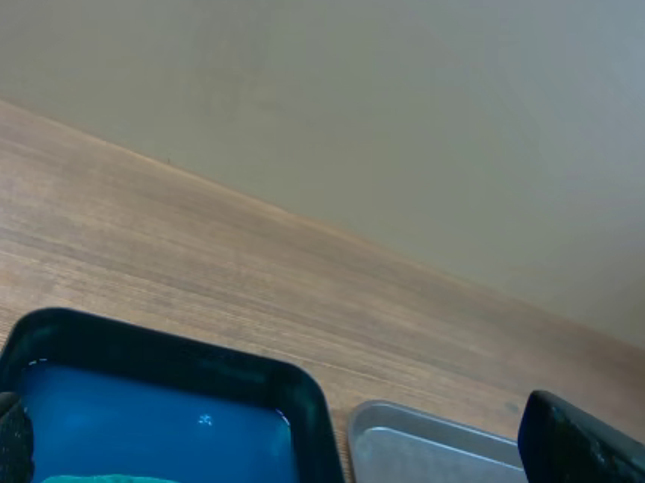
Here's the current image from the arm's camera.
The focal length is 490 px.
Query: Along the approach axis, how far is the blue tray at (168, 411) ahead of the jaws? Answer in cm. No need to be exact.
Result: About 15 centimetres
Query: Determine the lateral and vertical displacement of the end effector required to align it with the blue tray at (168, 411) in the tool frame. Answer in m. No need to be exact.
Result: Left 0.07 metres, down 0.15 metres
